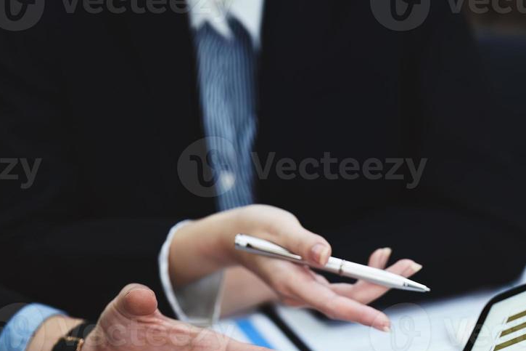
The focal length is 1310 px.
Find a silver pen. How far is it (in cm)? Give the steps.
Position in the image: (331, 265)
Opposite edges: (235, 241), (429, 291)
Size in the image = √((429 - 235)² + (291 - 241)²) = 200 px
Physical size ≈ 14.7 cm
Depth = focal length · physical size / size in the image = 1310 · 14.7 / 200 = 96.3 cm
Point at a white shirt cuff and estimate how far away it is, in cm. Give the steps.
Position in the image: (194, 293)
Opposite edges: (165, 238), (212, 323)
Size in the image = √((212 - 165)² + (323 - 238)²) = 97 px
Physical size ≈ 8.3 cm
Depth = focal length · physical size / size in the image = 1310 · 8.3 / 97 = 112.1 cm
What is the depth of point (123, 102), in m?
1.23
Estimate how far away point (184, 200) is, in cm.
128.5
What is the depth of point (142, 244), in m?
1.12
